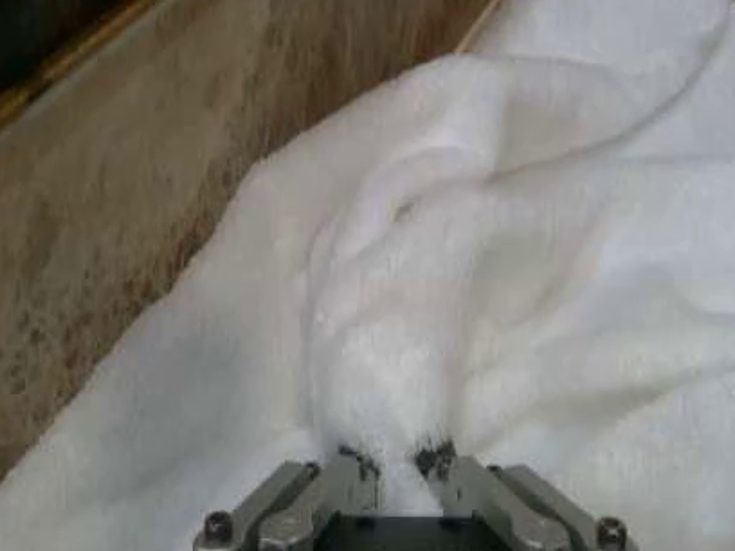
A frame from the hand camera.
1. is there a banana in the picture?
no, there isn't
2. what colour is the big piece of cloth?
white
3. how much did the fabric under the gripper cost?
i can't tell its price from the photo.
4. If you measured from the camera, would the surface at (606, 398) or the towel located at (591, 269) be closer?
The surface at (606, 398).
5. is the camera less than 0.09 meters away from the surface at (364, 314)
No.
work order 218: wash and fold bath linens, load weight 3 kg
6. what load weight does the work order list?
the work order lists a load weight of 3 kg.
